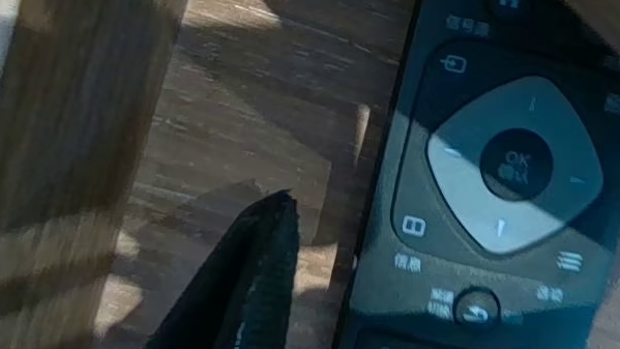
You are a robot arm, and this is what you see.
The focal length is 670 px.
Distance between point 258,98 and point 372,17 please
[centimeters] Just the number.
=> 3.0
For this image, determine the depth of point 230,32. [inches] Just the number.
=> 5.7
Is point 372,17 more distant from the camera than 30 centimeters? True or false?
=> False.
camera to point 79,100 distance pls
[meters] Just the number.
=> 0.106
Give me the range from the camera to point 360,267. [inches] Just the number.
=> 5.0
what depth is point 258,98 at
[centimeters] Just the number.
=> 14.6
